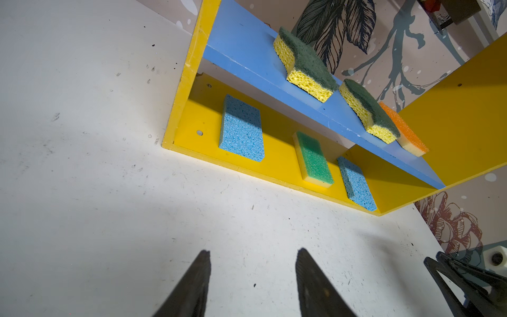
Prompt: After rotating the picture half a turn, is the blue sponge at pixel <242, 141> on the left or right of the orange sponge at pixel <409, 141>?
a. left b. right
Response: b.

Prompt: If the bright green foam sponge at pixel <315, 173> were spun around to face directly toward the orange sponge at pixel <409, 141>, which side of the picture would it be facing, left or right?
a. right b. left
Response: a.

